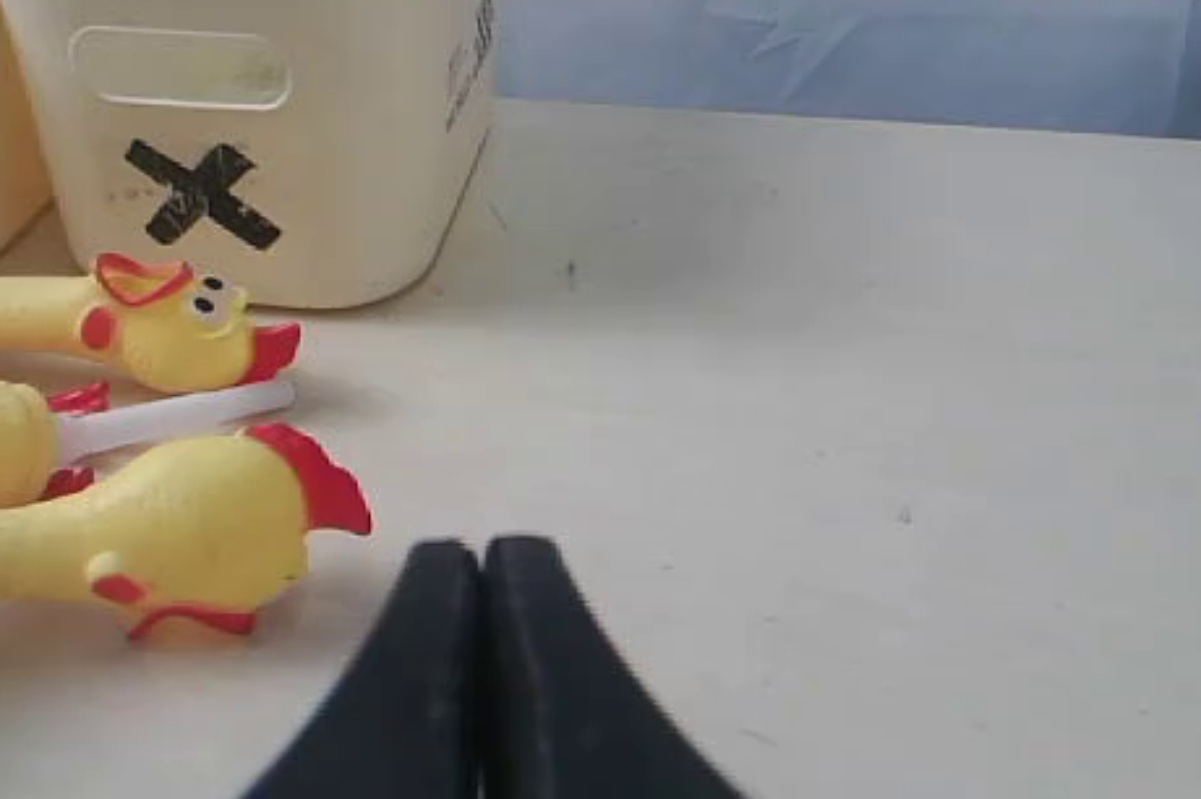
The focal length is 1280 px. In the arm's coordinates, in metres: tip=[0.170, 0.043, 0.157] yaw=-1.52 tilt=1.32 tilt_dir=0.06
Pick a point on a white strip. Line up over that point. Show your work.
White strip: pixel (171, 413)
Going straight down, the gripper lands: below the picture
Error right in the picture ~ -0.103 m
Error up in the picture ~ 0.252 m
Picture right, in the arm's axes = (cos(yaw), sin(yaw)) = (cos(-1.52), sin(-1.52)) = (0.051, -0.999)
Picture up, in the arm's axes = (-sin(yaw), cos(yaw)) = (0.999, 0.051)
Move = error right * picture right + error up * picture up = -0.103 * (0.051, -0.999) + 0.252 * (0.999, 0.051) = (0.246, 0.116) m
Target = tip + move = (0.170, 0.043) + (0.246, 0.116) = (0.416, 0.159) m
Length of the move = sqrt(0.246**2 + 0.116**2) = 0.272 m
Already lined up (within 0.02 m)? 0.272 >= 0.02, so no
